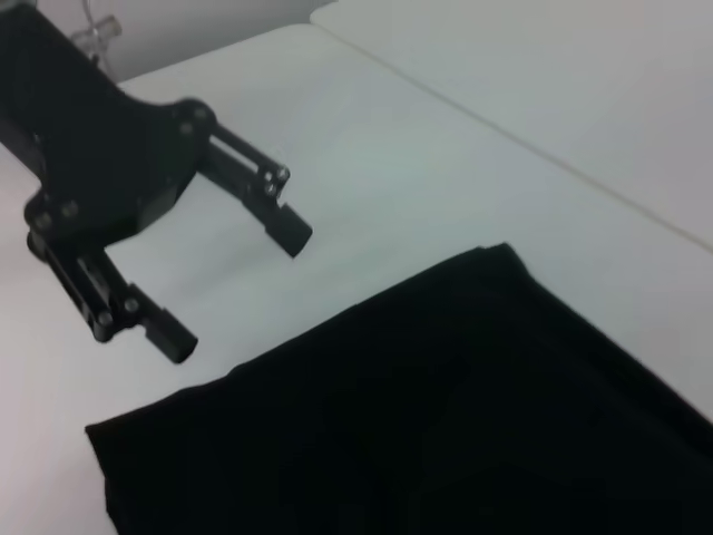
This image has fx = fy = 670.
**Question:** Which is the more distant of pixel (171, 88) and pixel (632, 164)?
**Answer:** Pixel (171, 88).

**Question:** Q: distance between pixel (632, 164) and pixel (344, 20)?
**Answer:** 38.9 centimetres.

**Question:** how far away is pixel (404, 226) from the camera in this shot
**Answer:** 45.5 centimetres.

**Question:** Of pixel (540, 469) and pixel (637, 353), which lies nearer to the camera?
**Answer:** Pixel (540, 469).

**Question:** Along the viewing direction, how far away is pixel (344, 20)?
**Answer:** 73.8 centimetres.

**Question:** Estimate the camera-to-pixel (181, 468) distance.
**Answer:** 32.7 centimetres.

